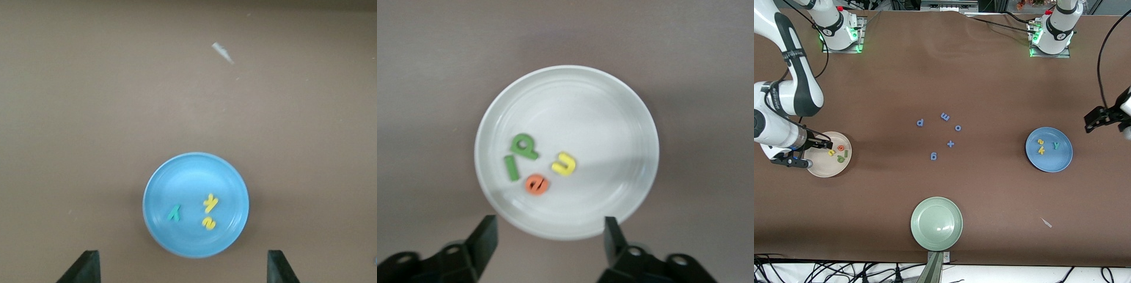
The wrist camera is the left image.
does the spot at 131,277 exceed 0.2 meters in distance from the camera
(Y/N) Y
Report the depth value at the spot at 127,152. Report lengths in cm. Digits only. 55.5
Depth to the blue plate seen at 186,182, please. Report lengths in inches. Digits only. 21.5
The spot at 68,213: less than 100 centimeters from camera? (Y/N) Y
